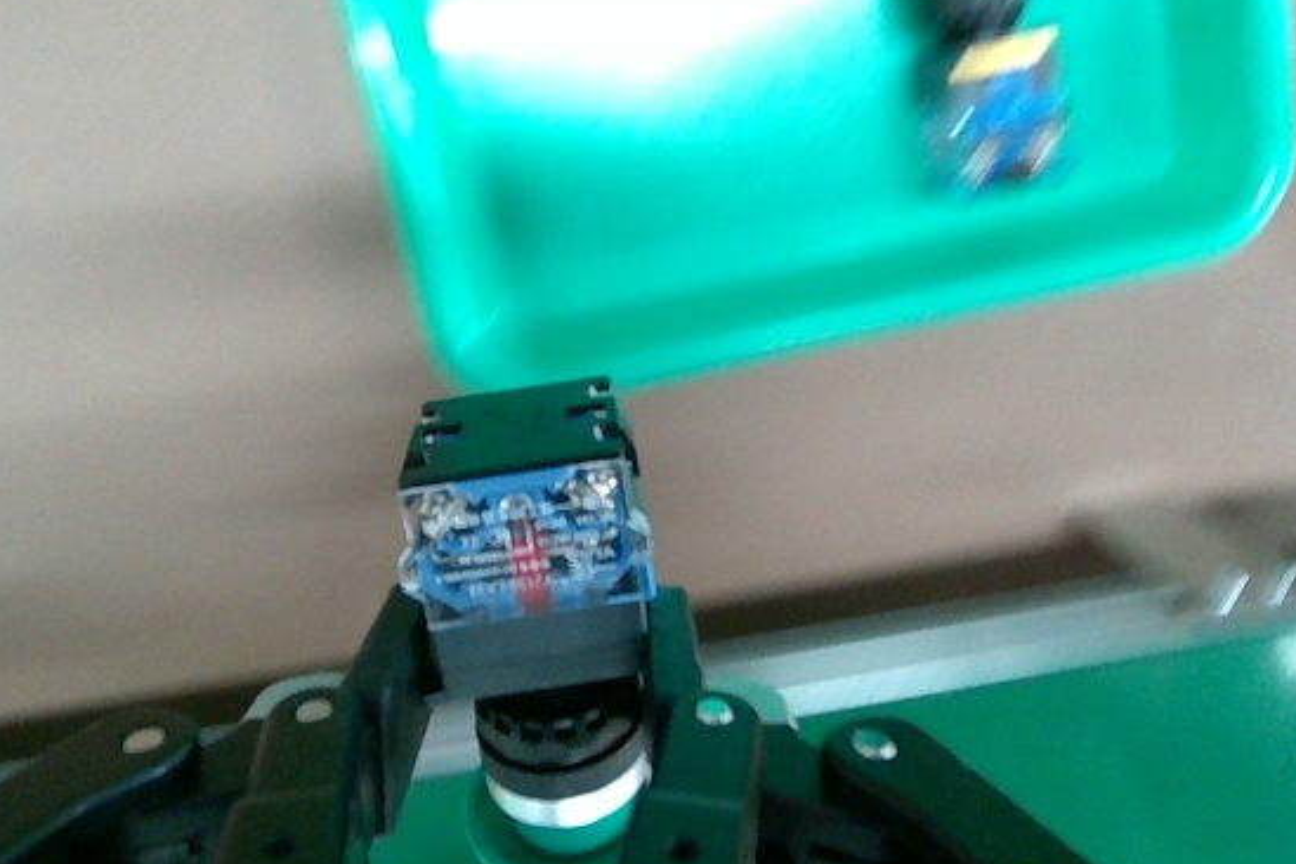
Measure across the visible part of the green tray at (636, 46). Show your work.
Actual size ≈ 25.8 cm
Edges: (356, 64), (1293, 46)
Size in the image = √((1293 - 356)² + (64 - 46)²) = 937 px
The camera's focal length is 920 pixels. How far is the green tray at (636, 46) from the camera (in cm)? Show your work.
Depth = focal length × actual size / size in the image = 920 × 25.8 / 937 = 25.3 cm
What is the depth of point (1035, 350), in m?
0.29
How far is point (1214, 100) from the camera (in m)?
0.27
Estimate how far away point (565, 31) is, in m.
0.27
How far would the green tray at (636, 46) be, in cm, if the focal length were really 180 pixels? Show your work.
Depth = focal length × actual size / size in the image = 180 × 25.8 / 937 = 5.0 cm
